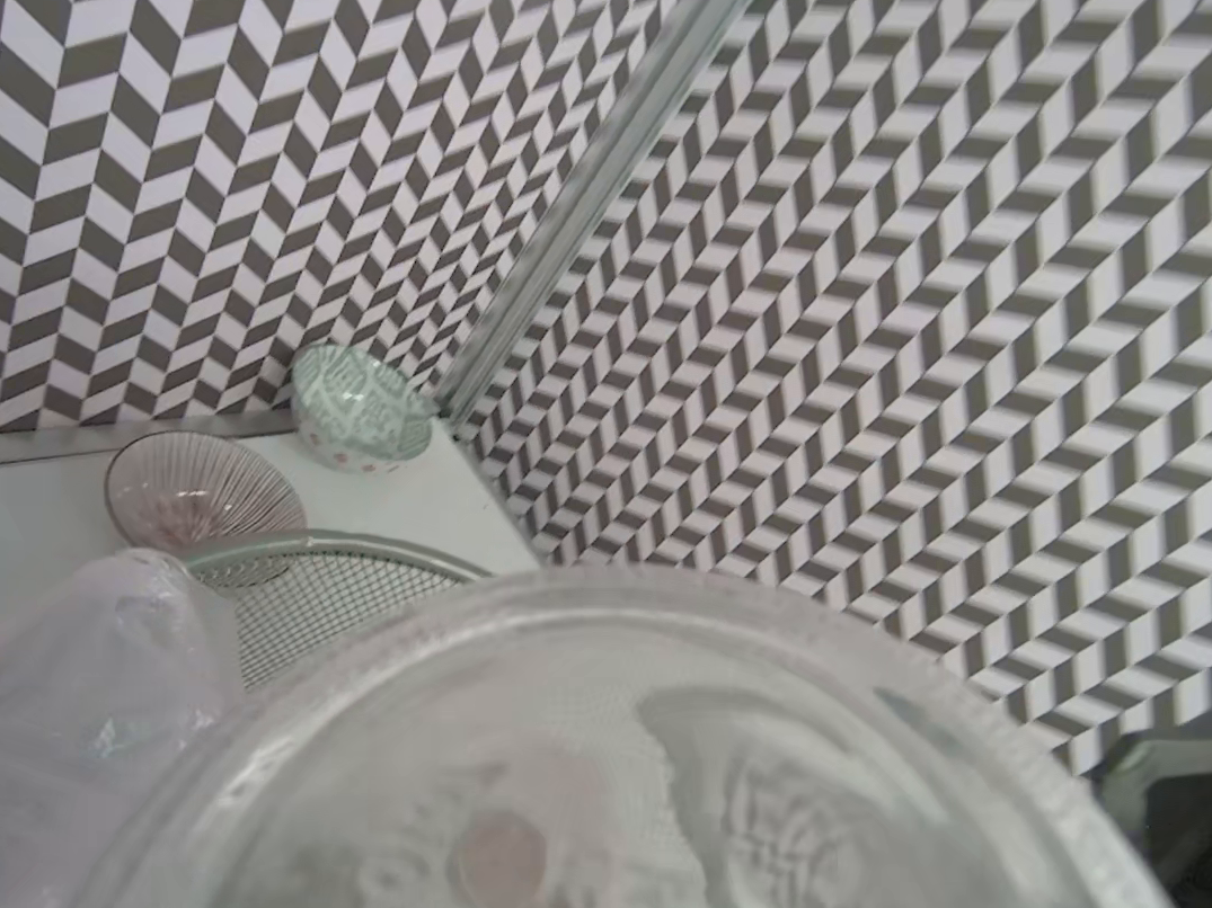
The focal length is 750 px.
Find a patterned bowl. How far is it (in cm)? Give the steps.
Pixel: (365, 415)
Edges: (354, 471), (368, 354)
Span in pixels = √((368 - 354)² + (471 - 354)²) = 118 px
True span ≈ 9.8 cm
Depth = focal length · true span / span in pixels = 750 · 9.8 / 118 = 62.3 cm
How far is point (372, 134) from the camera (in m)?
0.460
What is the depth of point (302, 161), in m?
0.443
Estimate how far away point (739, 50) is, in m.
0.571
